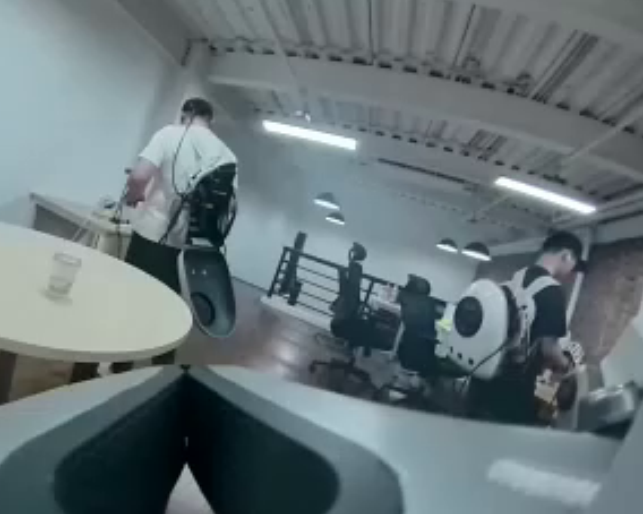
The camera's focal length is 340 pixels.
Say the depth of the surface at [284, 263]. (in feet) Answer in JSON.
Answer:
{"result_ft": 15.3}
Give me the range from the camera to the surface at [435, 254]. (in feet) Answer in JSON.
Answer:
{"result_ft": 16.2}
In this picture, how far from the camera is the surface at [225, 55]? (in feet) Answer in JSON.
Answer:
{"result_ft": 9.9}
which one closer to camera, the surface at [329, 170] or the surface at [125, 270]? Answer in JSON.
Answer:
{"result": "surface at [125, 270]"}
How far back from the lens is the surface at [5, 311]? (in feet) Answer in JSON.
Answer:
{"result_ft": 1.4}
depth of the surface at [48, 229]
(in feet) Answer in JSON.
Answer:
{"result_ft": 6.6}
